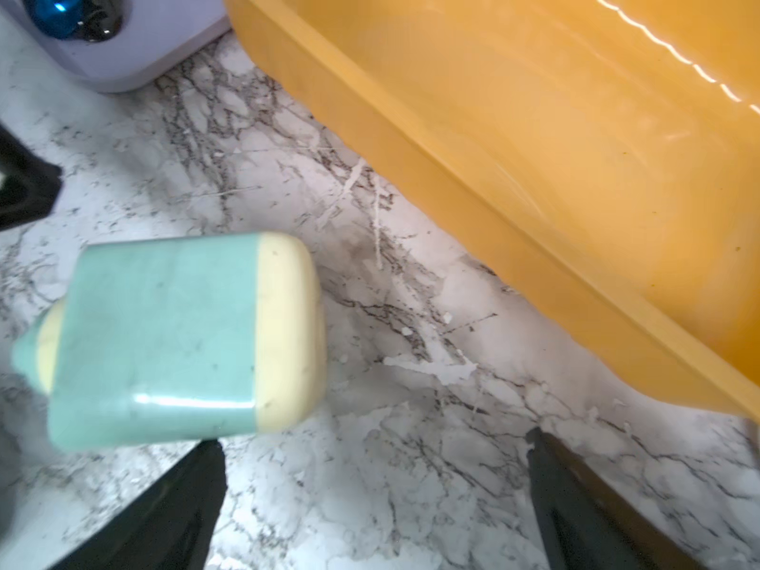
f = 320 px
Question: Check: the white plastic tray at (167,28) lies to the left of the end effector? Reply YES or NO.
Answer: YES

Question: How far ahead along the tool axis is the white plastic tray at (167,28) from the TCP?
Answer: around 7.3 in

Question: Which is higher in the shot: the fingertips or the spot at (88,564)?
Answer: the fingertips

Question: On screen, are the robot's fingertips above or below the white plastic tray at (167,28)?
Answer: below

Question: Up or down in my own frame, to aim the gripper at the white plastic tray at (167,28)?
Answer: up

